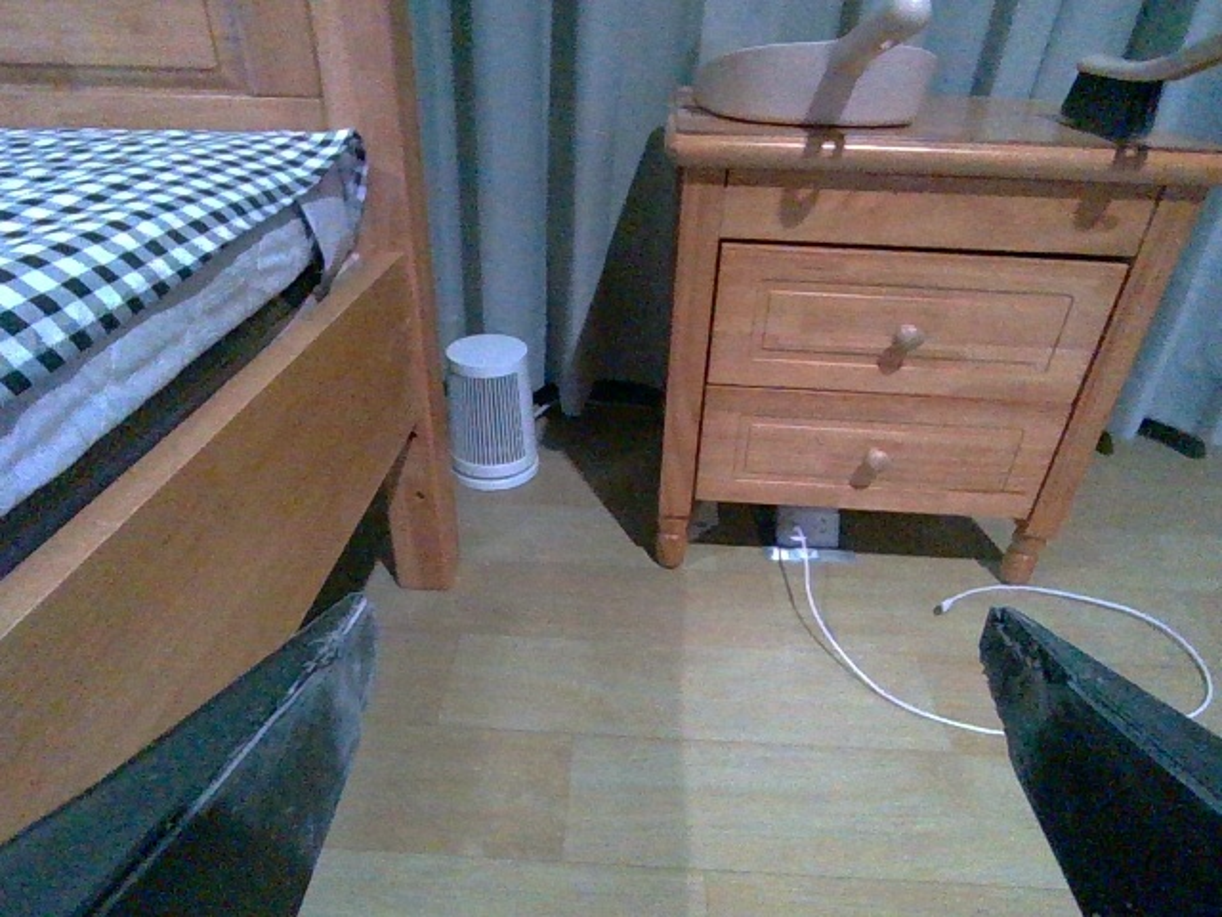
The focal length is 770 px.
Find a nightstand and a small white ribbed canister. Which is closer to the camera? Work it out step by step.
Nightstand: pixel (898, 362), depth ≈ 78.6 cm
Small white ribbed canister: pixel (493, 409), depth ≈ 104.2 cm
Compare the depths: 78.6 < 104.2
Answer: nightstand
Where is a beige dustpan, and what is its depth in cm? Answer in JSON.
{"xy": [818, 77], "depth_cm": 65.3}
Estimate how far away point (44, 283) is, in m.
0.322
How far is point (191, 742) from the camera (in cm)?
7.2
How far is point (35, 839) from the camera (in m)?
0.062
